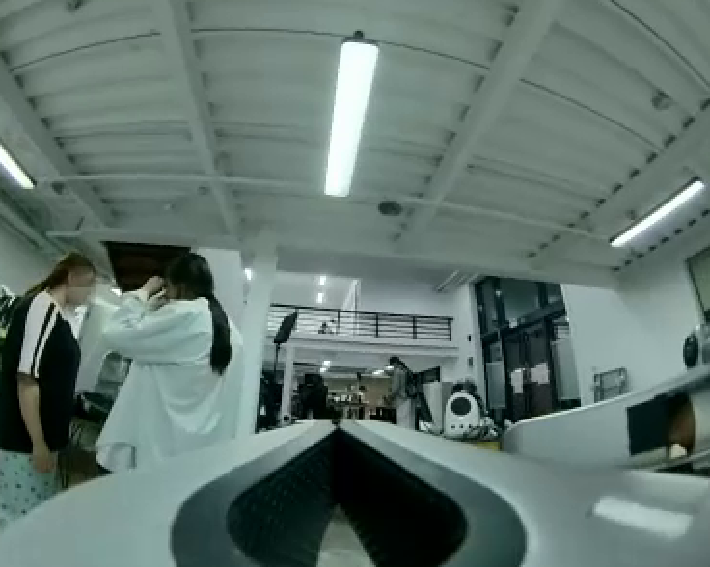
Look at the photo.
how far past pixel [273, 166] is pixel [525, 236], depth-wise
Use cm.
90cm.
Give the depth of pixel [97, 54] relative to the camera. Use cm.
121cm.
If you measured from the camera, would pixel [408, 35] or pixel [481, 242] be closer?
Pixel [408, 35].
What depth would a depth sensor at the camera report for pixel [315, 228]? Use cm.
320cm.
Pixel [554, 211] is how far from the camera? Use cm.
277cm.
